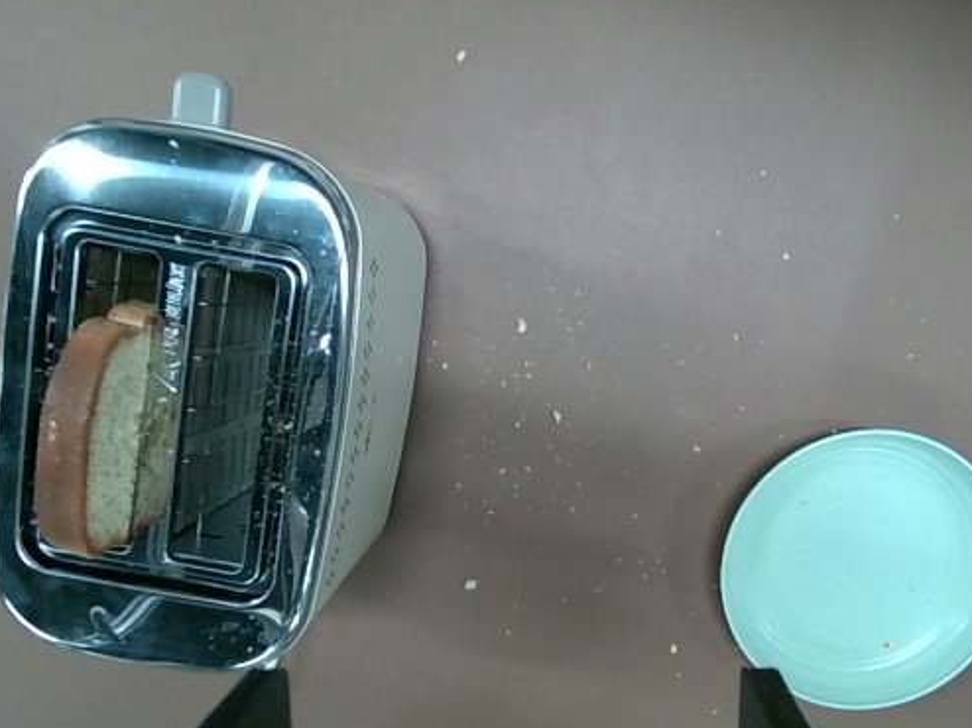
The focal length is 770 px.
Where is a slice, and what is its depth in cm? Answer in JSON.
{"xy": [111, 416], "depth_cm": 30.6}
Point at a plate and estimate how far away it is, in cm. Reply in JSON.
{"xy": [866, 565], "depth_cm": 53.0}
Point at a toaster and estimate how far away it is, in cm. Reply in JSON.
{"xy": [280, 270], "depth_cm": 32.8}
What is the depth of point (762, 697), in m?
0.13
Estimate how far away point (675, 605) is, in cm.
54.1
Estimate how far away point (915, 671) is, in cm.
53.6
